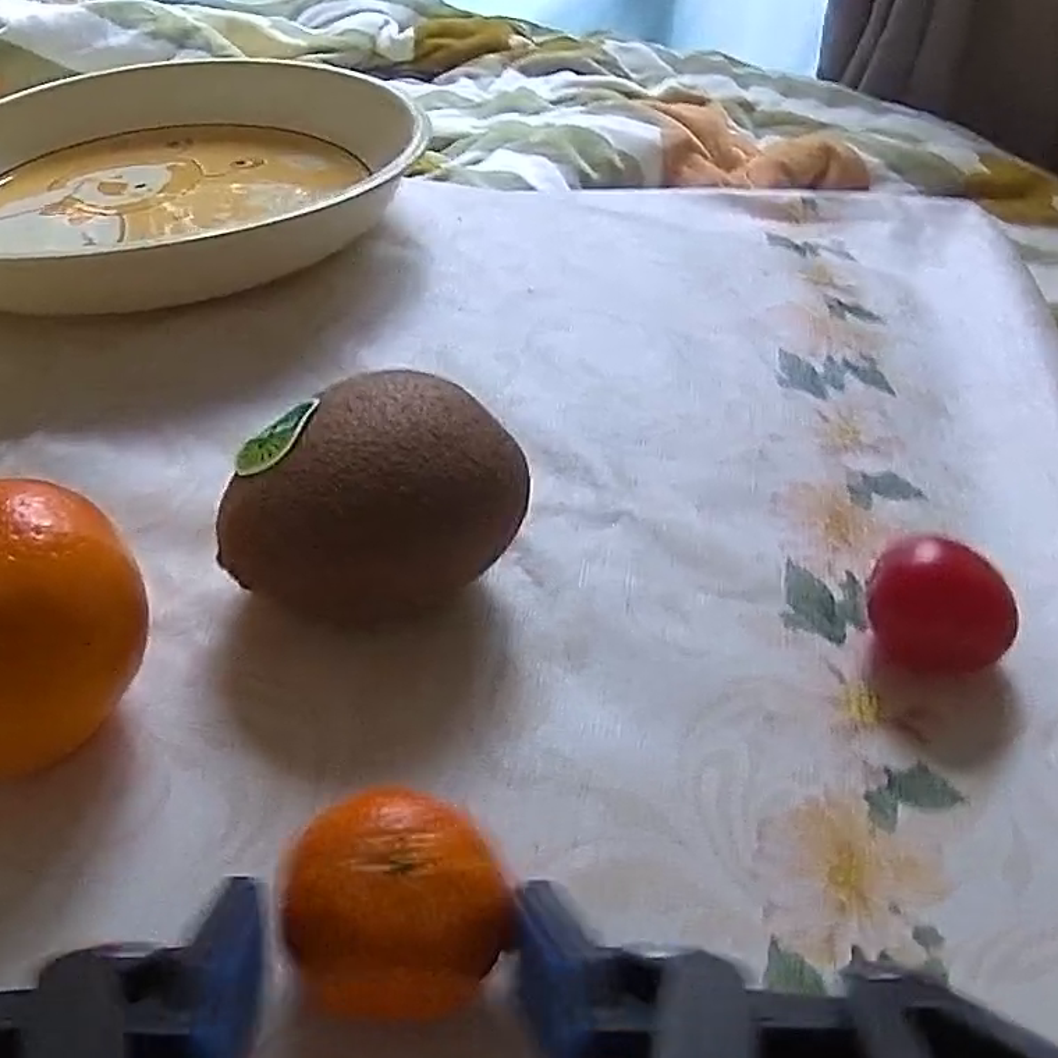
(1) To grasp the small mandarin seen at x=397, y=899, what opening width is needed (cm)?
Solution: 3.0 centimeters
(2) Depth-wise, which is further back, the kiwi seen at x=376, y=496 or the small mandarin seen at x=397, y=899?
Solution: the kiwi
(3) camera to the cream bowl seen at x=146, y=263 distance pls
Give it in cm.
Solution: 25.3 centimeters
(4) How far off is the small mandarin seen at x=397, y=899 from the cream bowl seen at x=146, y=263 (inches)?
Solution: 7.7 inches
